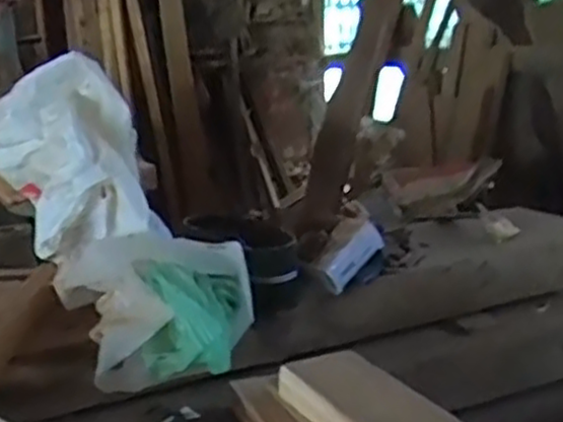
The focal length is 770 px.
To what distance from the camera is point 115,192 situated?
102.8cm

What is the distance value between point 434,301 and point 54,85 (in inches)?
30.06

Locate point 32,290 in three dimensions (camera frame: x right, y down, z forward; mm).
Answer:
(-368, 118, 1133)

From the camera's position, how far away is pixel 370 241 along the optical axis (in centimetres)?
120.1

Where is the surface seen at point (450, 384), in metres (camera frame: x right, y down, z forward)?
(0.303, 0.312, 1.389)

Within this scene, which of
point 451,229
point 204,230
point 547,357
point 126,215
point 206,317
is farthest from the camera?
point 451,229

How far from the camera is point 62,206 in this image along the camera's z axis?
1.009 meters

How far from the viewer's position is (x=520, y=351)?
4.564 feet

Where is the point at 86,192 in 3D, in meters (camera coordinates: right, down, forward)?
(-0.253, -0.024, 0.995)

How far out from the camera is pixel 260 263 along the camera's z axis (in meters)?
1.186

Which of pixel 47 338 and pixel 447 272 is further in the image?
pixel 447 272

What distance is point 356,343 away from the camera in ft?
4.306

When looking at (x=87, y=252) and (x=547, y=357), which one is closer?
(x=87, y=252)

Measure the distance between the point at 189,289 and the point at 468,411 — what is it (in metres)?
0.720

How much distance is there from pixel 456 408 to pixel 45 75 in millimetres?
922

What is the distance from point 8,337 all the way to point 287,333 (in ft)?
1.395

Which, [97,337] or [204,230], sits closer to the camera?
[97,337]

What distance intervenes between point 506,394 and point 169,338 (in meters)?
0.714

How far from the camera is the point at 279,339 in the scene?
122.8 centimetres

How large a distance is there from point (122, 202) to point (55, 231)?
9.6cm

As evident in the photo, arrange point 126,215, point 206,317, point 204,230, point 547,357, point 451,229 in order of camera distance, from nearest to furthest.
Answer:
point 206,317
point 126,215
point 204,230
point 547,357
point 451,229

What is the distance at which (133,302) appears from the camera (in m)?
1.027

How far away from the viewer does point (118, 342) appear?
3.083ft
